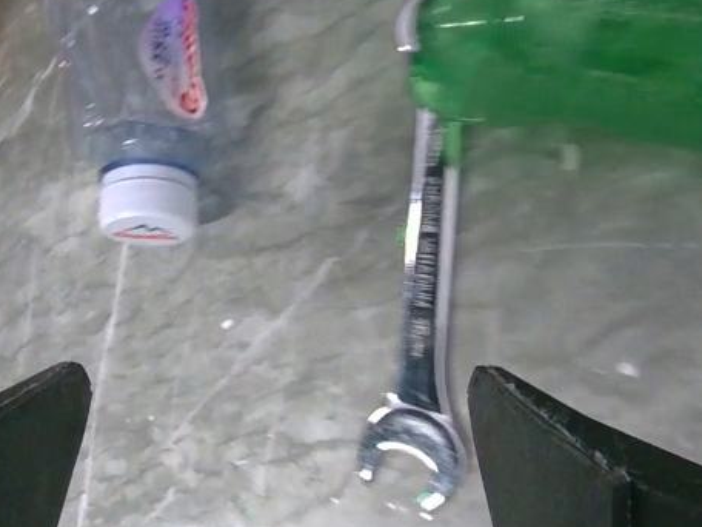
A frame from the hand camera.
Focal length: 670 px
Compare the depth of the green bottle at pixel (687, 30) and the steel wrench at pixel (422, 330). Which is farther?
The steel wrench is the more distant one.
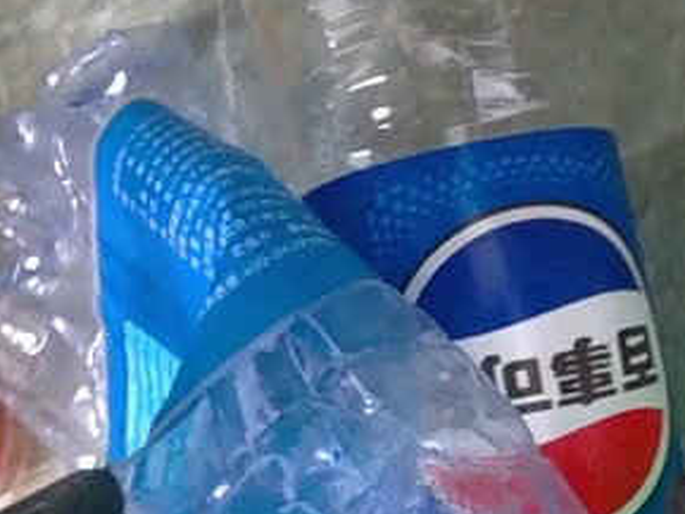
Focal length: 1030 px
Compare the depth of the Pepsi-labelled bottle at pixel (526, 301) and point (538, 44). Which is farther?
Point (538, 44) is the more distant one.
